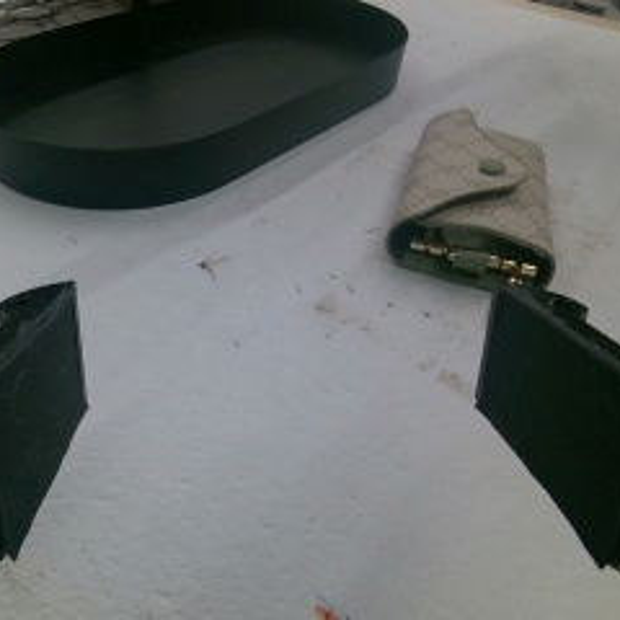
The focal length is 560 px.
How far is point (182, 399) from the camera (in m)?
0.18
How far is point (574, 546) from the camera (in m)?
0.15
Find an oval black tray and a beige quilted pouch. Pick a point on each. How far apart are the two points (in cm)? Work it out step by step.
Oval black tray: pixel (130, 107), depth ≈ 33.0 cm
Beige quilted pouch: pixel (471, 233), depth ≈ 21.9 cm
Offset across the image ≈ 17.8 cm
Depth offset = 33.0 − 21.9 = 11.1 cm
Total distance = √(offset across the image² + depth offset²) = √(17.8² + 11.1²) = 21.0 cm
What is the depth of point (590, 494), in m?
0.08
